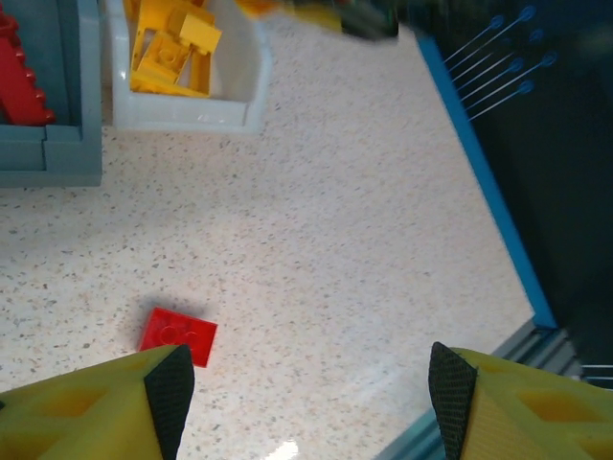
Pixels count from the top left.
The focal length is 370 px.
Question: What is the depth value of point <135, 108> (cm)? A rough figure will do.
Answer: 27 centimetres

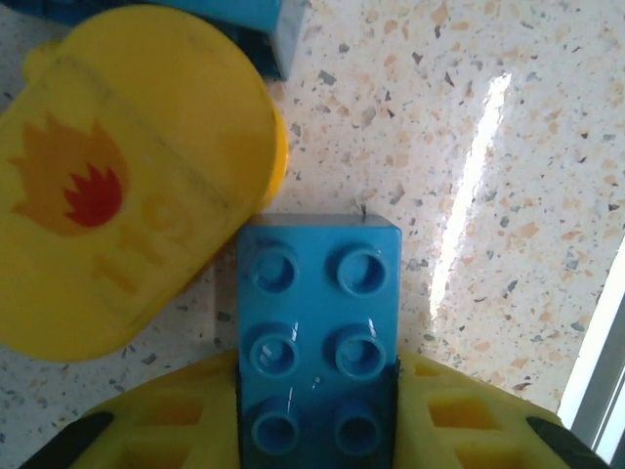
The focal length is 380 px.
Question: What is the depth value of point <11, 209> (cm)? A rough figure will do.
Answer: 6 centimetres

